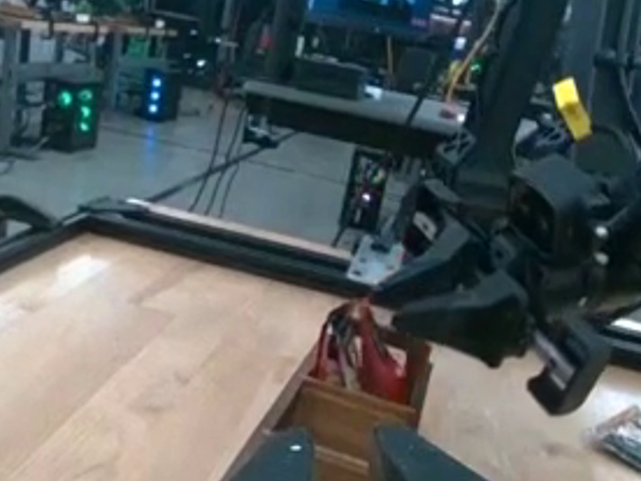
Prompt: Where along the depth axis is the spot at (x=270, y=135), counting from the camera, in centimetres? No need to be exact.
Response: I'd say 143 centimetres.

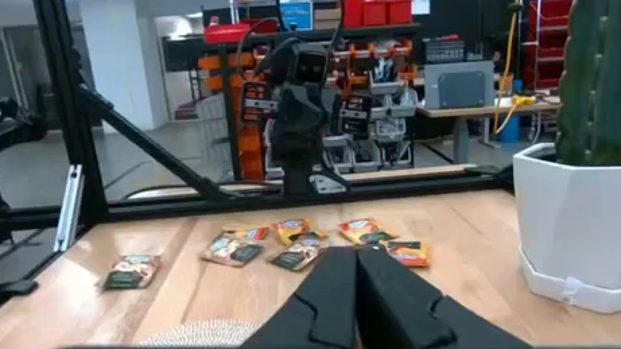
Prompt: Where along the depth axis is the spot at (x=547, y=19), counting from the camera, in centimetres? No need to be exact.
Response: I'd say 421 centimetres.

